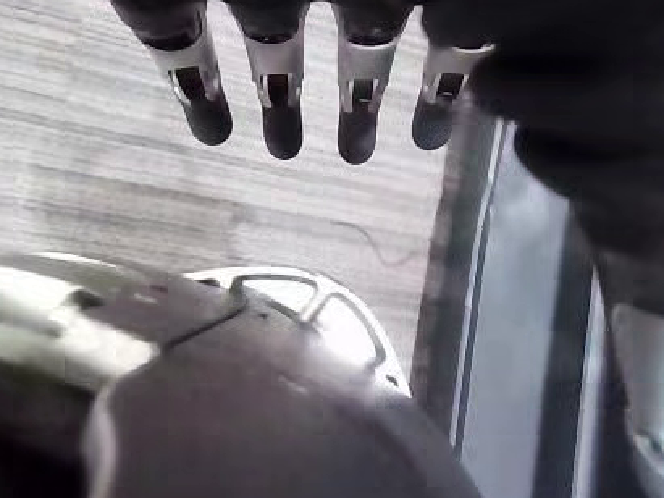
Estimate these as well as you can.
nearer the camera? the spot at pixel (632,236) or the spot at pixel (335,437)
the spot at pixel (632,236)
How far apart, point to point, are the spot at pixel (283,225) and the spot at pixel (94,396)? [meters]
approx. 0.475 m
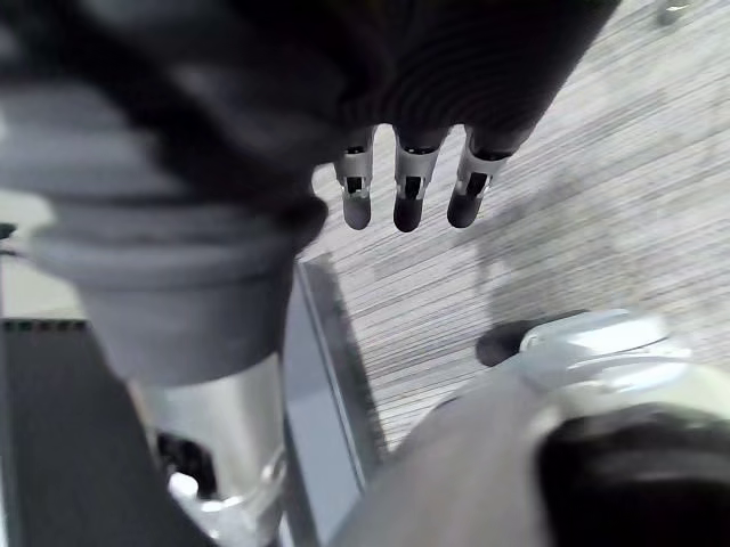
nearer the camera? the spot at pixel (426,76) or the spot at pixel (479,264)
the spot at pixel (426,76)
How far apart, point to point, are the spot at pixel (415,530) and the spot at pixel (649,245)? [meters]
approx. 0.564 m
